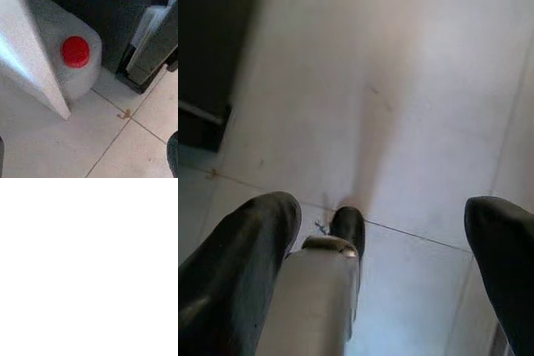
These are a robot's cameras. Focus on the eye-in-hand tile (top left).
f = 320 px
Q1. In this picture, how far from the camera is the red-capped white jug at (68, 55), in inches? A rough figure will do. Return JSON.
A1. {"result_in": 18}

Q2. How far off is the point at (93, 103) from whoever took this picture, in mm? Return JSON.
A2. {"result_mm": 677}

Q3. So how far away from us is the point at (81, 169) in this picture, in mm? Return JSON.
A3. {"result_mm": 653}

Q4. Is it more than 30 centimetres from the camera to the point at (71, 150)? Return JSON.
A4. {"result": true}

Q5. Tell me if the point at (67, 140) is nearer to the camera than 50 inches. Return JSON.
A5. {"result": true}

